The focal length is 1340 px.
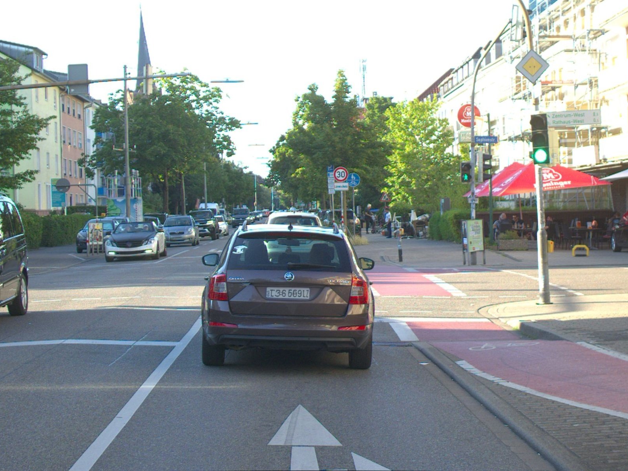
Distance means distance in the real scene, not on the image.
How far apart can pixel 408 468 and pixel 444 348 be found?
26.3 feet

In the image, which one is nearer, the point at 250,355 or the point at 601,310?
the point at 250,355

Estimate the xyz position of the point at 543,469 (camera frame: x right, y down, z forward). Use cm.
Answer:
(141, 143, 826)

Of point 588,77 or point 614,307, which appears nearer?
point 614,307

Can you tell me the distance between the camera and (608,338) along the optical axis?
51.5 ft

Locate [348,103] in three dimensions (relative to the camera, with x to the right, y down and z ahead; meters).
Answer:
(1.49, -5.67, 58.20)

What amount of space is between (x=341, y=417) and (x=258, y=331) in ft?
7.44

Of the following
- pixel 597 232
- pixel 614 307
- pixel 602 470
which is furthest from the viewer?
pixel 597 232

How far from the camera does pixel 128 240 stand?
1818 inches

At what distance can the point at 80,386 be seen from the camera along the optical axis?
39.6 ft

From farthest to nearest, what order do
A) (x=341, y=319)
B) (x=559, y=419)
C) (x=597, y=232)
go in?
1. (x=597, y=232)
2. (x=341, y=319)
3. (x=559, y=419)

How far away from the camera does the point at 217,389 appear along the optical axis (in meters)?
11.9

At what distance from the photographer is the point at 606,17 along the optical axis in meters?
61.6

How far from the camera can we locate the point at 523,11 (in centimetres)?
3307

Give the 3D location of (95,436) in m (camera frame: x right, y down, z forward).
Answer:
(-1.50, 1.38, 9.28)

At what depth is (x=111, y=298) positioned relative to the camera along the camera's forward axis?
23966mm

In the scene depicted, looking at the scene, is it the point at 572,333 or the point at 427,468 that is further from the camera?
the point at 572,333

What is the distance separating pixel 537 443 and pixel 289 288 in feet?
12.7

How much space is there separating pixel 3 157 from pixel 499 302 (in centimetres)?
2936

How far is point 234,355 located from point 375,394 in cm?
189

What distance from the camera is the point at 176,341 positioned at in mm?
16381

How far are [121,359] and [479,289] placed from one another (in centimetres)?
1275

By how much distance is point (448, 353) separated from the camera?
51.0 ft
